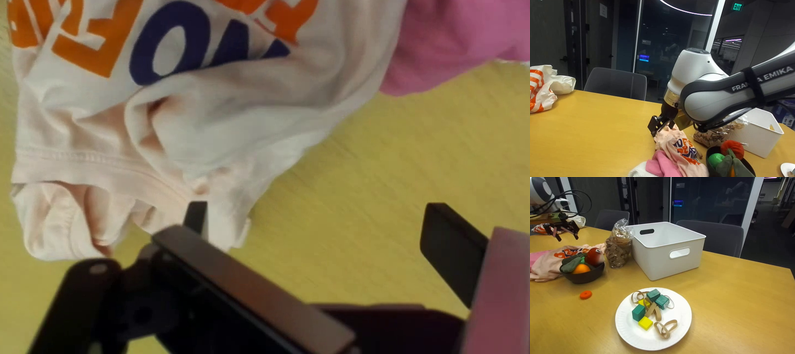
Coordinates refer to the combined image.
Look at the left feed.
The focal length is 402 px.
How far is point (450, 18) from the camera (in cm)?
14.8
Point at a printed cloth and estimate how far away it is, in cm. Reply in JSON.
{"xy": [218, 102], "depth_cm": 16.7}
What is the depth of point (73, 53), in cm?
17.0
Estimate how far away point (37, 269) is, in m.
0.34
